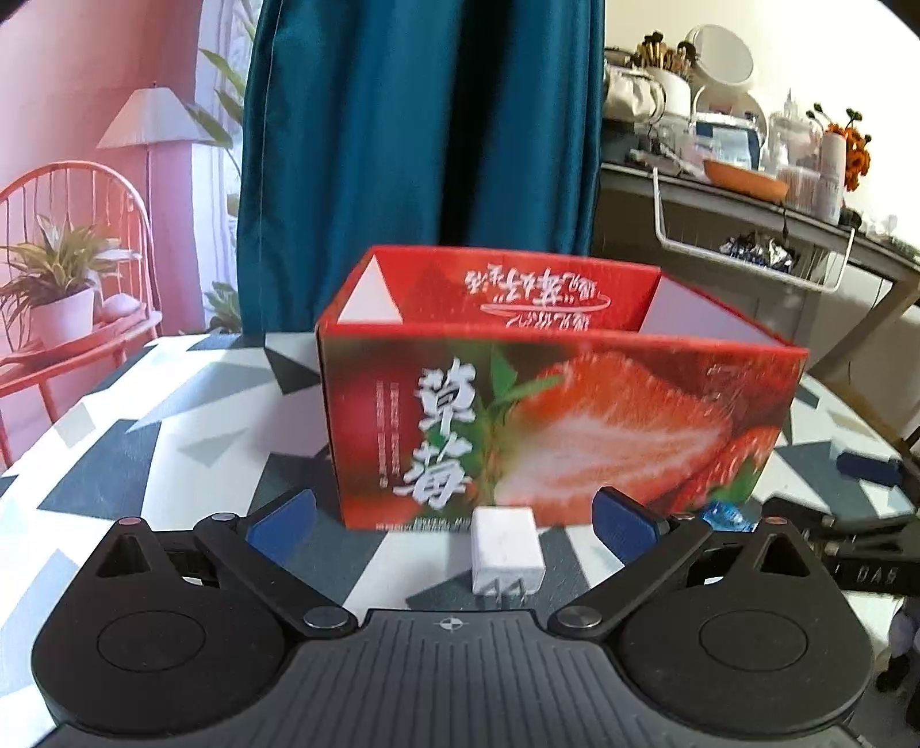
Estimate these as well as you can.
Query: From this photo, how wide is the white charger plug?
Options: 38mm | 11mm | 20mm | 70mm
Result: 38mm
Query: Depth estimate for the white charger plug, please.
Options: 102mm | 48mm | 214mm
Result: 214mm
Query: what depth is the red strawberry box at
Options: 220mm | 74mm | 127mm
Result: 220mm
